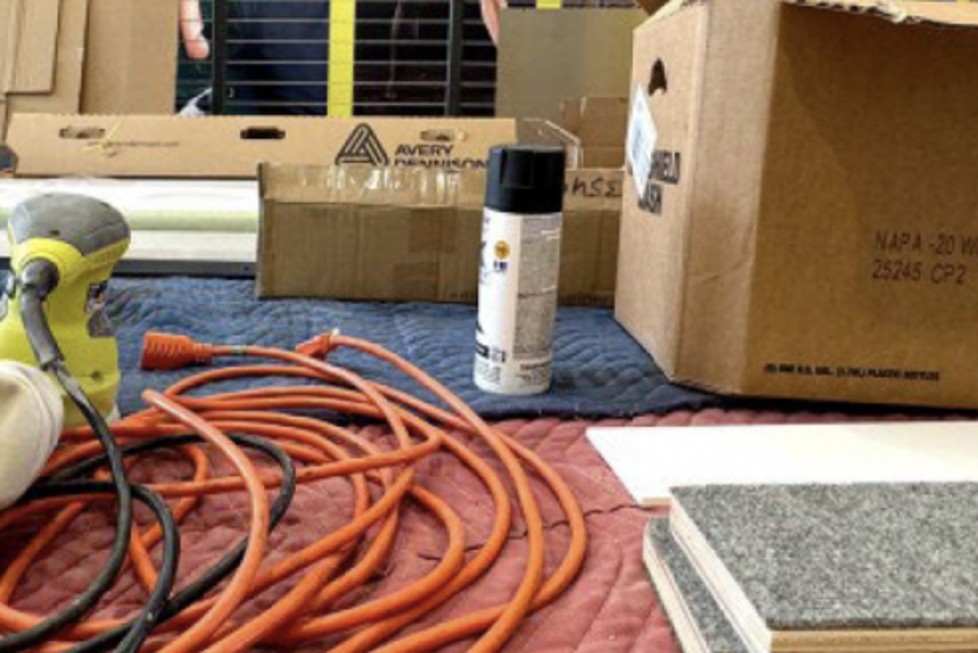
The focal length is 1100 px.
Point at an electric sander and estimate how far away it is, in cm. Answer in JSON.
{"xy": [26, 364], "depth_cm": 75.3}
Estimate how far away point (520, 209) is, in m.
0.924
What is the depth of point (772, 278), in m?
0.940
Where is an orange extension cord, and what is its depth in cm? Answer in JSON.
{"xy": [304, 576], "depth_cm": 63.8}
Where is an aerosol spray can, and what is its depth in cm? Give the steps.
Location: (520, 268)
Edges: (510, 393), (528, 145)
Size in pixels = sqrt((528 - 510)**2 + (393 - 145)**2) = 249 px
Actual size ~ 21.3 cm
Distance from the camera = focal length * actual size / size in pixels = 1100 * 21.3 / 249 = 94.1 cm
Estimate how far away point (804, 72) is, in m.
0.903
